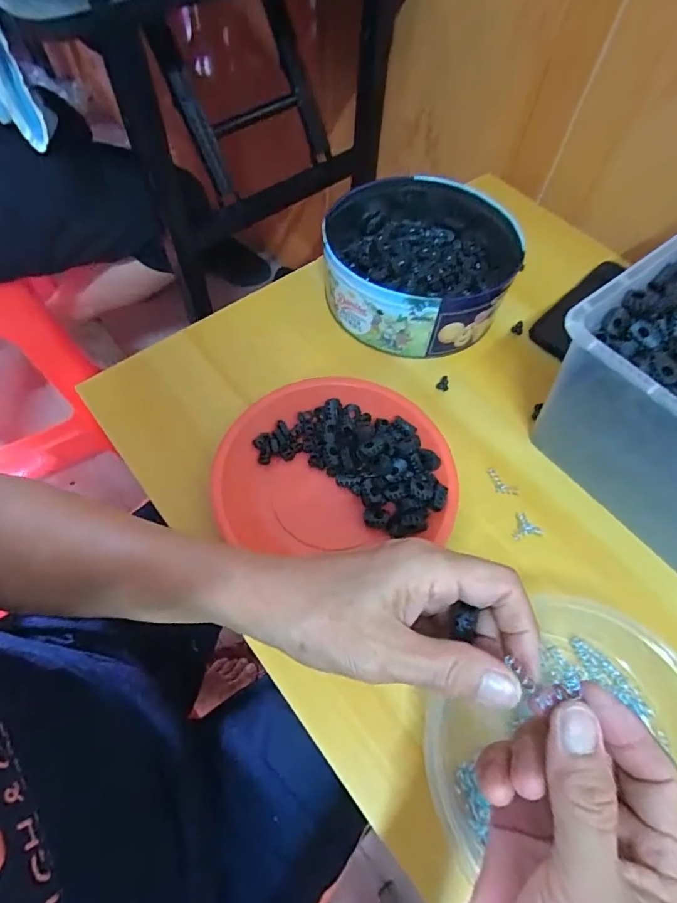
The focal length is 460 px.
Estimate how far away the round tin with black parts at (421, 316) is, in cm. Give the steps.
Opposite edges: (322, 250), (525, 250)
Actual span: about 21.3 cm
Apparent span = 525 - 322 = 203 px
Distance = focal length * actual span / apparent span = 460 * 21.3 / 203 = 48.3 cm
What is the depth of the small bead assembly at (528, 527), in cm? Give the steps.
Opposite edges: (512, 534), (543, 534)
Actual span: about 2.6 cm
Apparent span = 543 - 512 = 31 px
Distance = focal length * actual span / apparent span = 460 * 2.6 / 31 = 38.6 cm
